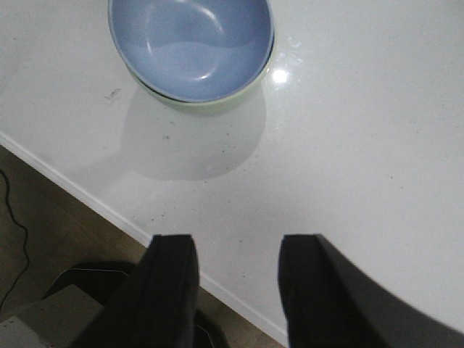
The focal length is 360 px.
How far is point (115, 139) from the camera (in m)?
0.346
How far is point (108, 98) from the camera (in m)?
0.361
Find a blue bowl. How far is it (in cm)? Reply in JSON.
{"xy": [196, 51], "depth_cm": 35.2}
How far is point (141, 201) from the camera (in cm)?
32.6
